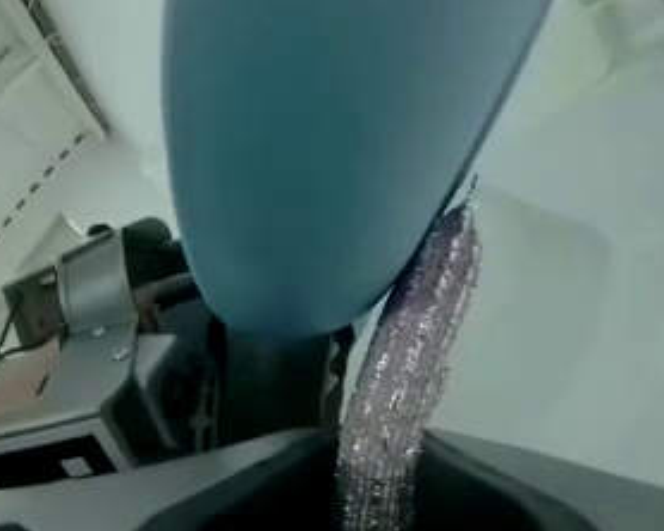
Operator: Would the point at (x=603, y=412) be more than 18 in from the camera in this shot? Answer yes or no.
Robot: no
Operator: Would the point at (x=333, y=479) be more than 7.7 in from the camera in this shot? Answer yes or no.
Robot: no
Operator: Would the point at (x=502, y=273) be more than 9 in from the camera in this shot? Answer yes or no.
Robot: yes
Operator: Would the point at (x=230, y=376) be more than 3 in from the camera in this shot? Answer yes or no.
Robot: yes
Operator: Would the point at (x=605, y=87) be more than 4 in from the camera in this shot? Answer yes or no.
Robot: yes
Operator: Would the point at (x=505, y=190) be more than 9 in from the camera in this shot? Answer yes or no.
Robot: yes
